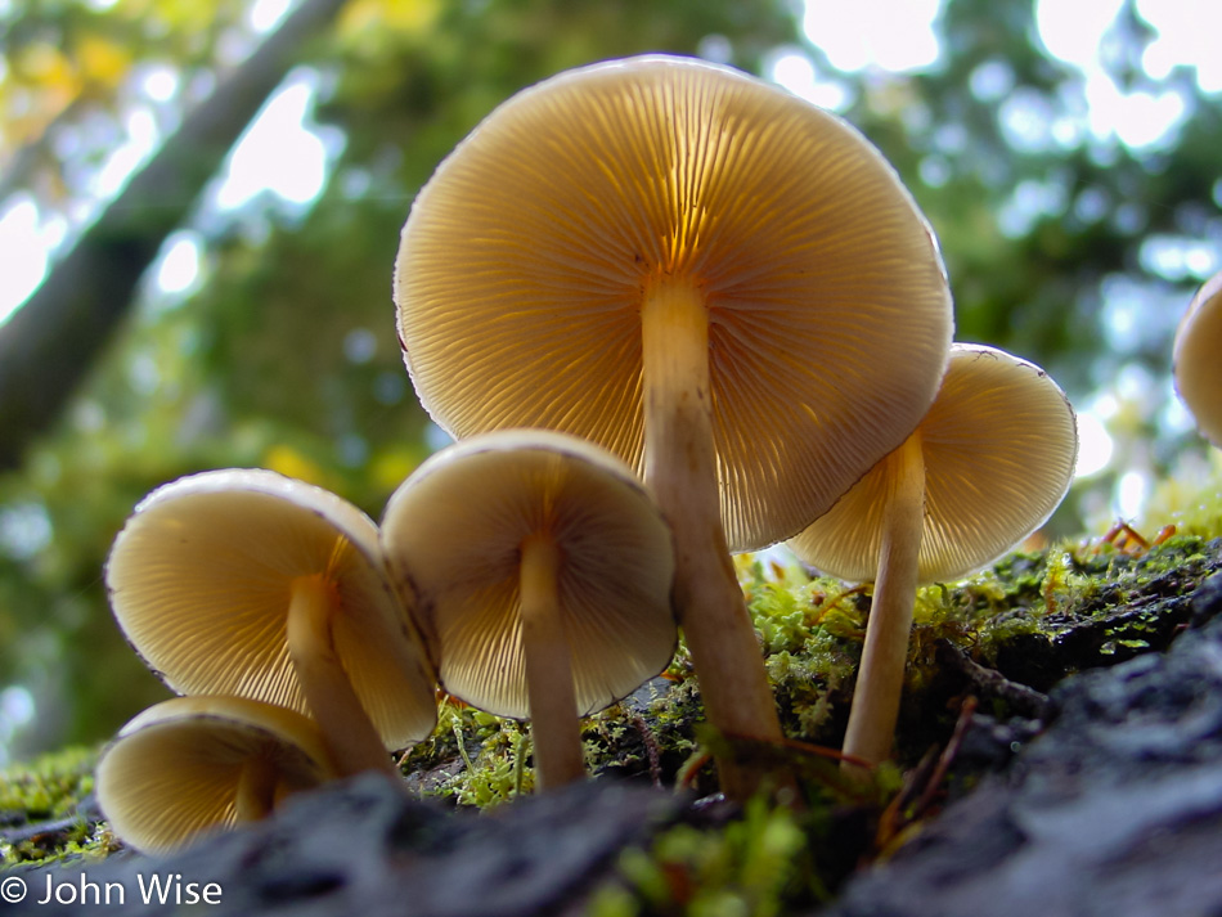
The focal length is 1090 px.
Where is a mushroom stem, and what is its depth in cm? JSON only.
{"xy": [699, 525], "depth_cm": 9.6}
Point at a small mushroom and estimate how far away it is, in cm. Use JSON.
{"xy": [683, 313], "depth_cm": 10.8}
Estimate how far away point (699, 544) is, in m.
0.095
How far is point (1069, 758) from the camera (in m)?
0.070
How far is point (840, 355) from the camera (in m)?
0.111
